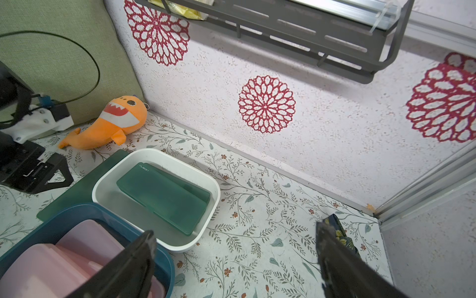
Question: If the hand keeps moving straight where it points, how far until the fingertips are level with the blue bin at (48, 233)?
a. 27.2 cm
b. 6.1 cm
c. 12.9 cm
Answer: c

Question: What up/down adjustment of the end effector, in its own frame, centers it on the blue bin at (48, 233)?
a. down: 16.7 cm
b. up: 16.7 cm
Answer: a

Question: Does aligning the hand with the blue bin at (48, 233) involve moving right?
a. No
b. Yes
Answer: a

